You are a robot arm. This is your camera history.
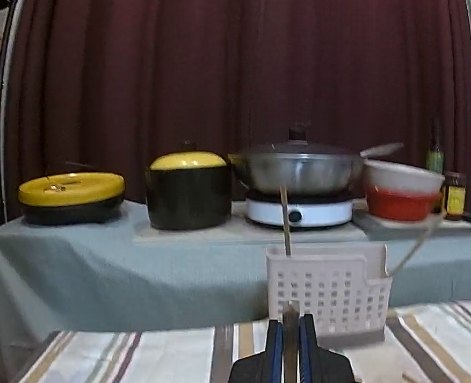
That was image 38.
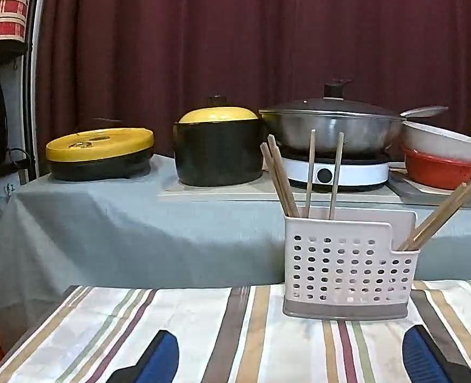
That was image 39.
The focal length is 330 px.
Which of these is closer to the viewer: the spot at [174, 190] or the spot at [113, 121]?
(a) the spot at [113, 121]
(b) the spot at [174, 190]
b
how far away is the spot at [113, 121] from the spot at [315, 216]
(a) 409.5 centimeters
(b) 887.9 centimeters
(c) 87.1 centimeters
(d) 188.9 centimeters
c
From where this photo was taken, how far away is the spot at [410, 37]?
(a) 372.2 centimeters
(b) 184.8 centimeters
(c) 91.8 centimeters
c
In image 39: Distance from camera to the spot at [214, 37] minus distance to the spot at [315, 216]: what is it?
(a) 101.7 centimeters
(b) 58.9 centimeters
b
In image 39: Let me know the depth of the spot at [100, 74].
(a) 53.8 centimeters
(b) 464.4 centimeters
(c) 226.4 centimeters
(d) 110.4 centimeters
d
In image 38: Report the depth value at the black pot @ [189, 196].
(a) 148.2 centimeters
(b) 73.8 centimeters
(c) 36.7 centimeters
b
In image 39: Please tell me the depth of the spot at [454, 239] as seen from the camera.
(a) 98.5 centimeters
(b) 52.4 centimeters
b
